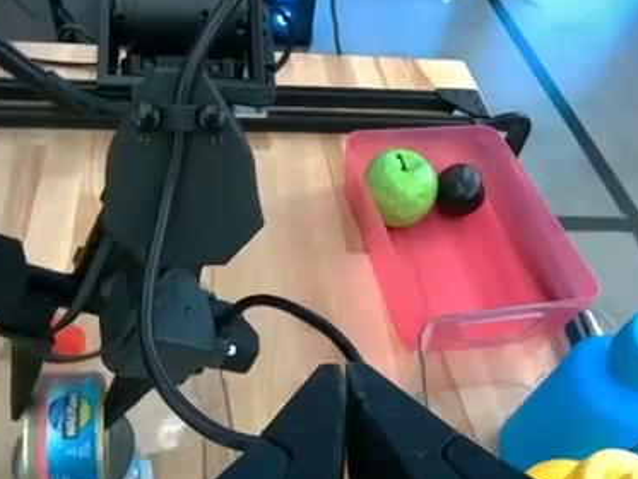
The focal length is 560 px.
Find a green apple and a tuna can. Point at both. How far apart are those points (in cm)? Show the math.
Green apple: pixel (401, 177), depth: about 57.1 cm
Tuna can: pixel (74, 457), depth: about 34.3 cm
Offset in the image plane: about 32.9 cm
Depth offset = 57.1 - 34.3 = 22.8 cm
Straight-line distance = sqrt(offset in the image plane^2 + depth offset^2) = sqrt(32.9^2 + 22.8^2) = 40.0 cm
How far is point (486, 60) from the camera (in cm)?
264.8
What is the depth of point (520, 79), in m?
2.569
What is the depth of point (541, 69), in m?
2.655
